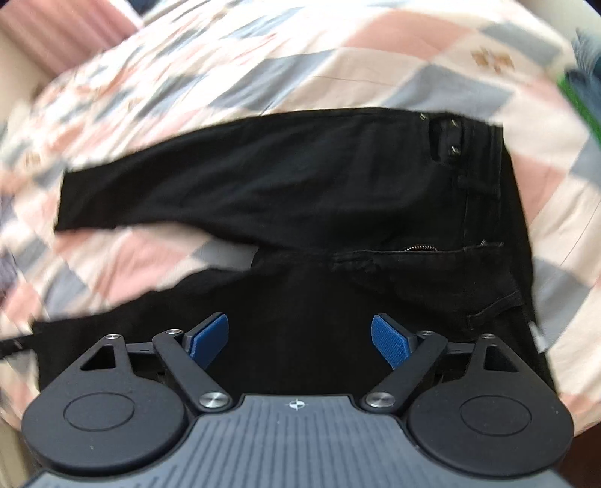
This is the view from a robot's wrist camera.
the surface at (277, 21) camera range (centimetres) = 47.1
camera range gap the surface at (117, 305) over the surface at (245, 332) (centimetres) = 7.6
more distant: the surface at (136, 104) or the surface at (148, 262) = surface at (136, 104)
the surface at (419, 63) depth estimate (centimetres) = 30.4
